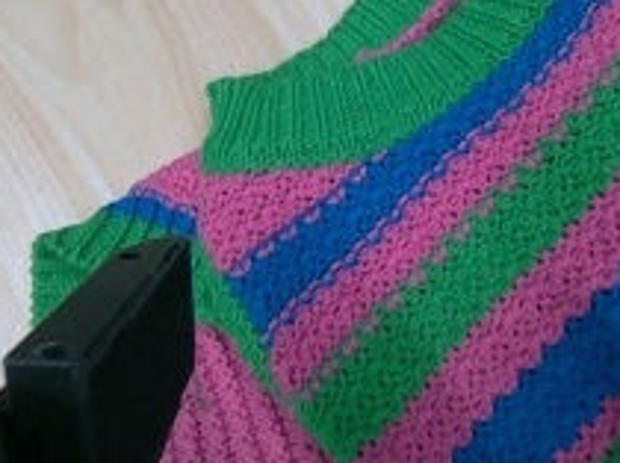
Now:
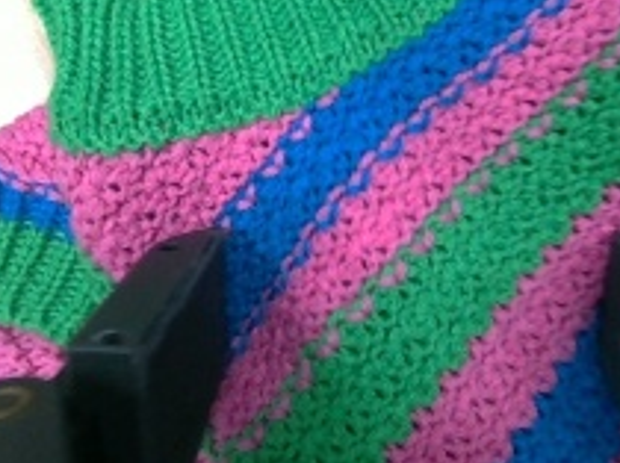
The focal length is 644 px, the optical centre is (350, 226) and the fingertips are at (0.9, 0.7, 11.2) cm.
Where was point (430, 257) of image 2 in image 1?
[444, 264]
